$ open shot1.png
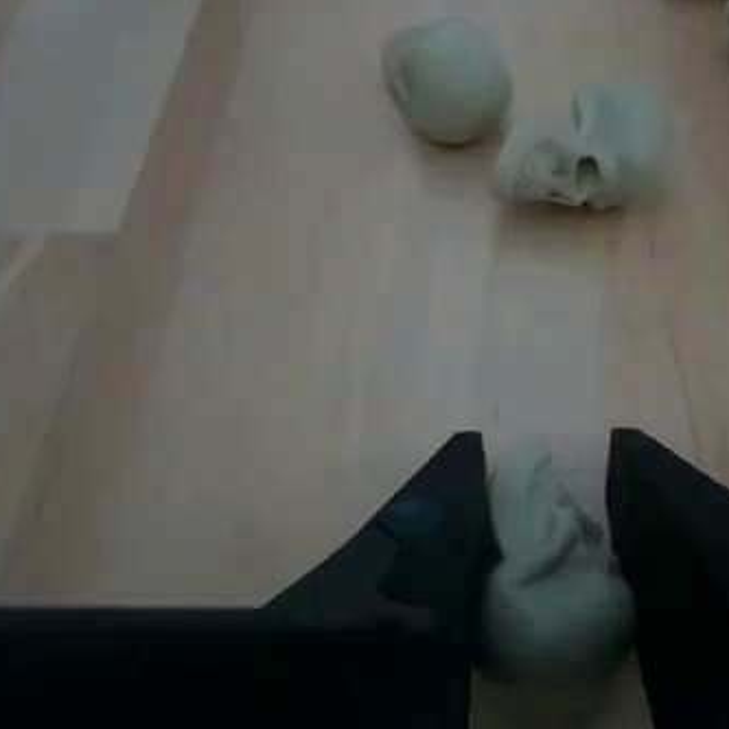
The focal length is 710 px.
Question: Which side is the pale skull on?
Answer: Right.

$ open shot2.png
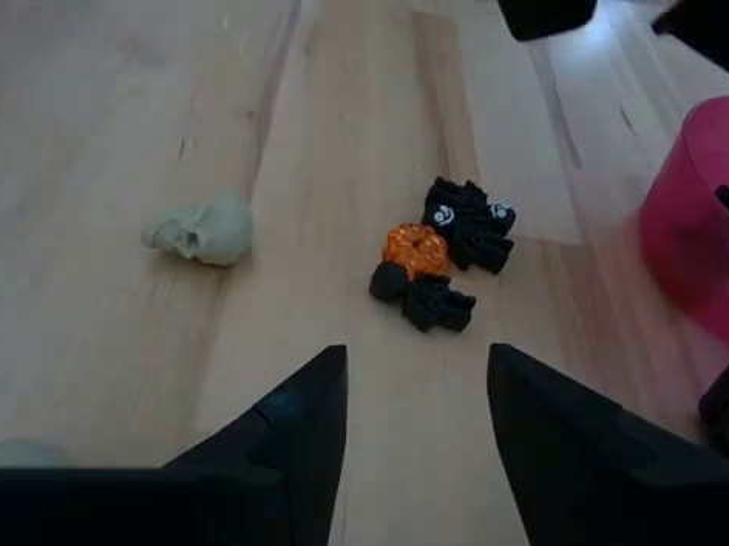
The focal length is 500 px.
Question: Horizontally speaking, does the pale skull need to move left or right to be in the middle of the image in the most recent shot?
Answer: Right.

